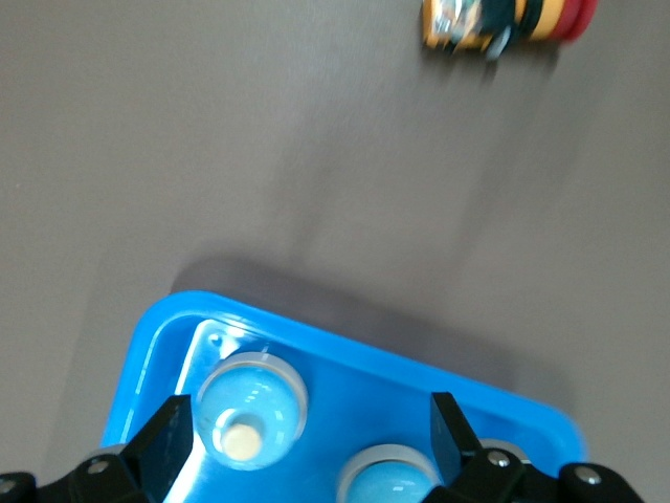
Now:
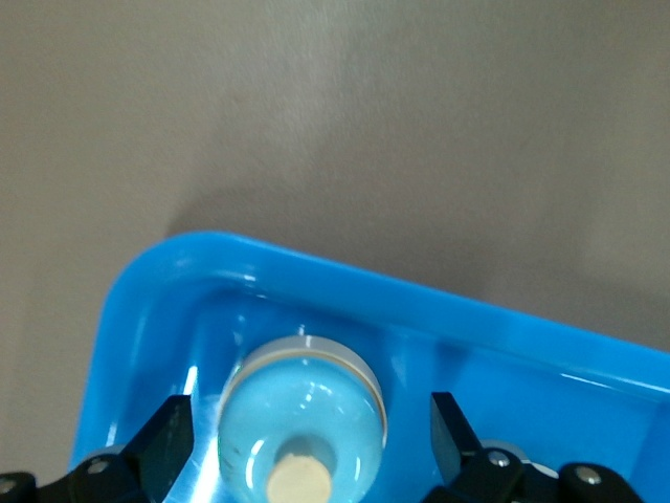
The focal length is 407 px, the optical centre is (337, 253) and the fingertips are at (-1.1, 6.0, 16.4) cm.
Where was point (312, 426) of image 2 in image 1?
[253, 409]
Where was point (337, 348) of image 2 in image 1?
[280, 363]
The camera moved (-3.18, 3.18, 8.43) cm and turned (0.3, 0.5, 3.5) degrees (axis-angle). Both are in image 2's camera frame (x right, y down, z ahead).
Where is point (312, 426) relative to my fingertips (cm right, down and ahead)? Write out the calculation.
Match in image 1: (253, 409)
Lens distortion: small
Without the rotation = (253, 409) rotated by (-0.3, -0.5, -3.5) degrees = (259, 417)
Disparity in x = 259 − 312 = -53 px
Pixels from centre = 259 − 337 = -78 px
Depth = (focal length × move right − pixels from centre × move ahead) / disparity = (407 × (-3.18) − (-78) × 8.43) / (-53) = (-1294.26 − (-657.54)) / (-53) = -636.72 / (-53) = 12.0 cm
Right of the camera = (x − centre x) × depth / focal length = (312 − 337) × 12.0 / 407 = -0.7 cm
Down from the camera = (y − centre y) × depth / focal length = (426 − 253) × 12.0 / 407 = 5.1 cm
Offset = (right, down, depth) − fingertips = (-0.7, 5.1, 12.0) − (-1.1, 6.0, 16.4) = (0.4, -0.9, -4.4) cm
Would closing now pinch that exact spot? maybe
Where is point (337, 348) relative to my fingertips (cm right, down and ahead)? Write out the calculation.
Match in image 1: (280, 363)
Lens distortion: small
Without the rotation = (280, 363) rotated by (-0.3, -0.5, -3.5) degrees = (283, 369)
Disparity in x = 283 − 337 = -54 px
Pixels from centre = 283 − 337 = -54 px
Depth = (focal length × move right − pixels from centre × move ahead) / disparity = (407 × (-3.18) − (-54) × 8.43) / (-54) = (-1294.26 − (-455.22)) / (-54) = -839.04 / (-54) = 15.5 cm
Right of the camera = (x − centre x) × depth / focal length = (337 − 337) × 15.5 / 407 = 0.0 cm
Down from the camera = (y − centre y) × depth / focal length = (348 − 253) × 15.5 / 407 = 3.6 cm
Offset = (right, down, depth) − fingertips = (0.0, 3.6, 15.5) − (-1.1, 6.0, 16.4) = (1.1, -2.4, -0.9) cm
Would closing now pinch that exact spot? no
